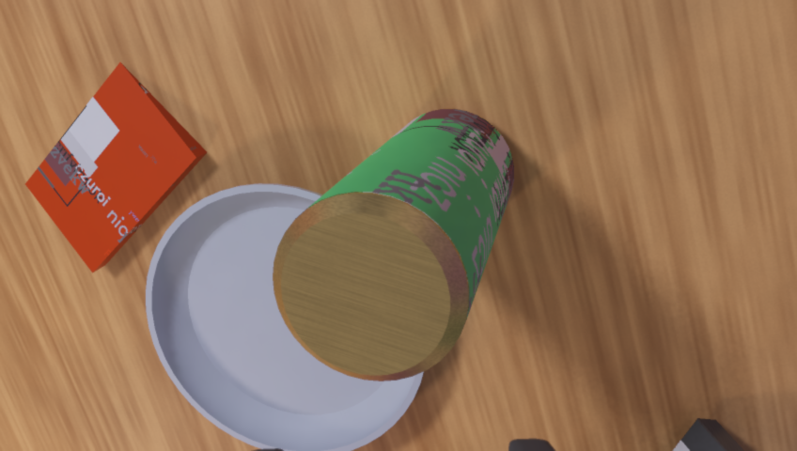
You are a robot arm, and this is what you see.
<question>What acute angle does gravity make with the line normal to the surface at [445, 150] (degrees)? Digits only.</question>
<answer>90</answer>
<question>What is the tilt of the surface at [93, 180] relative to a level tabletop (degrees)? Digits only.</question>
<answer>11</answer>
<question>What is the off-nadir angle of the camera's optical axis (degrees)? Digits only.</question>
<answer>23</answer>
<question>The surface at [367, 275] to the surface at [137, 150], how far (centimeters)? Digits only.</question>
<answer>19.3</answer>
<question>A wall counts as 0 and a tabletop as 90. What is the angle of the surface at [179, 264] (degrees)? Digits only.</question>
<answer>51</answer>
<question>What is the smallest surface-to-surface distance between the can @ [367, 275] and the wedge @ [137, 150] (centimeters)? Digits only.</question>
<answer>8.6</answer>
